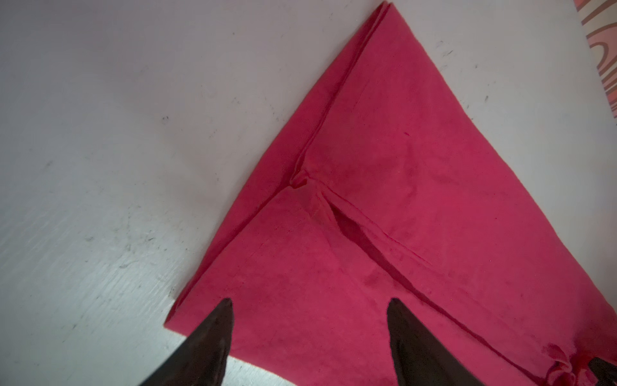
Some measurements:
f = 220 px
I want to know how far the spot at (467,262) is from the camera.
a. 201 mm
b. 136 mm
a
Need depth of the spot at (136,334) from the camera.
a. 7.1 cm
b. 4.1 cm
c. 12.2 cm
c
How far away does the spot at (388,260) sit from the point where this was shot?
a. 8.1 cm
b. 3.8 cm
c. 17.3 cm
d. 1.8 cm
c
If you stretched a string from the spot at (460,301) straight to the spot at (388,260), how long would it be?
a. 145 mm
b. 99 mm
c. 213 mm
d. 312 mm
b
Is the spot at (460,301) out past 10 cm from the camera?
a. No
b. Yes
b
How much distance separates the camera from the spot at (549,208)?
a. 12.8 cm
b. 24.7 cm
b
